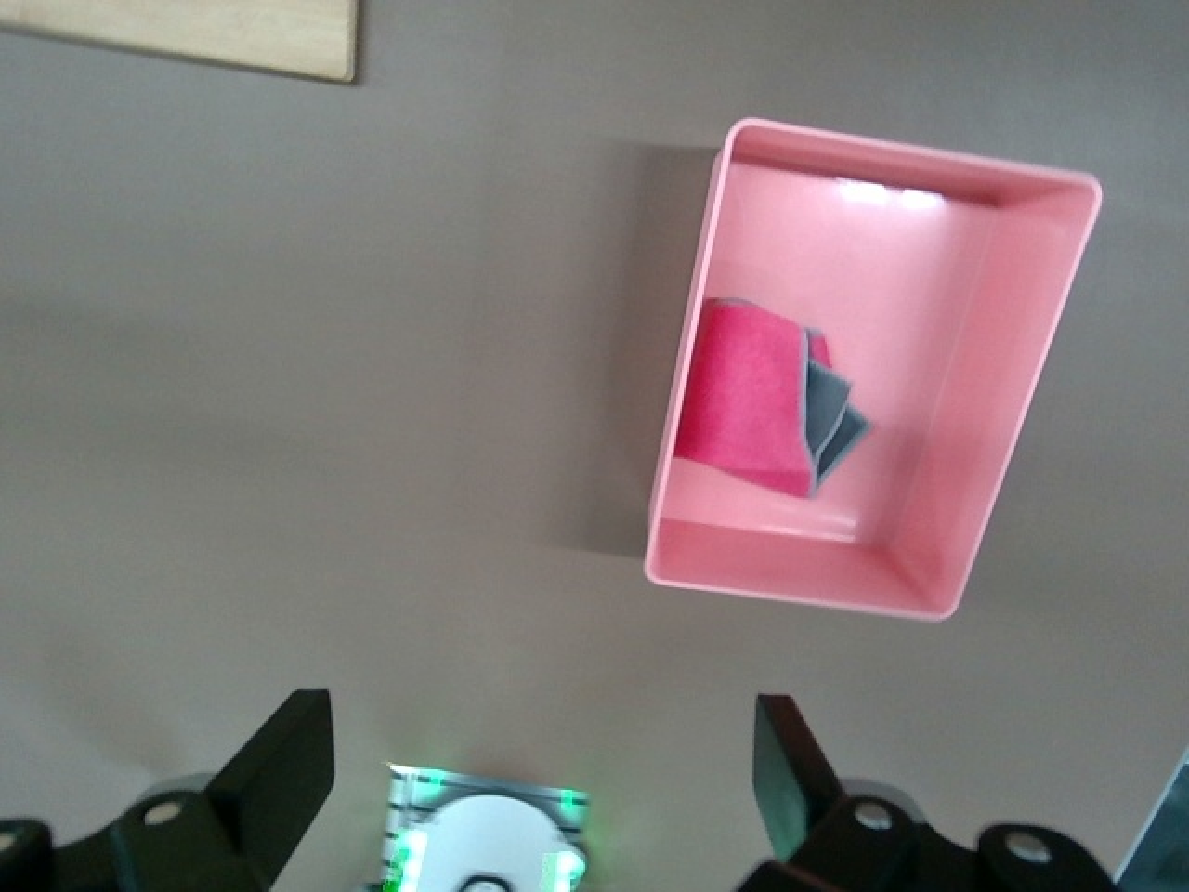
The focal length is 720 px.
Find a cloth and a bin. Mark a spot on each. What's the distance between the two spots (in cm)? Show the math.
Cloth: pixel (744, 394), depth ≈ 56.4 cm
Bin: pixel (927, 205), depth ≈ 54.7 cm
Offset in the image plane ≈ 20.0 cm
Depth offset = 56.4 - 54.7 = 1.7 cm
Total distance = sqrt(offset in the image plane^2 + depth offset^2) = sqrt(20.0^2 + 1.7^2) = 20.1 cm
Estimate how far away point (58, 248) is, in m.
0.551
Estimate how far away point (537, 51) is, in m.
0.511
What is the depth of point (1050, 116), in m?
0.527
